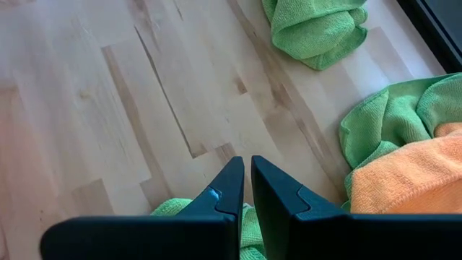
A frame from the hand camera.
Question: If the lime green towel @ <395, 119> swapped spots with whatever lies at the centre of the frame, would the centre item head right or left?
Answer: right

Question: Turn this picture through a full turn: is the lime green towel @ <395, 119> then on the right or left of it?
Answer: right

